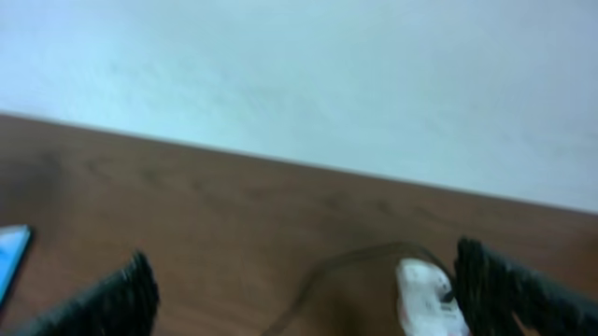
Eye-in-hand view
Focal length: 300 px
Looking through the camera, the surface at (157,245) is about 43.9 cm away.
Measured in 3D, the distance from the surface at (143,69) to the surface at (415,27) is 44.9 cm.
The vector from the surface at (596,171) to the surface at (569,282) has a length of 21.7 cm.
From the lens, the surface at (415,27) is about 43.0 cm away.
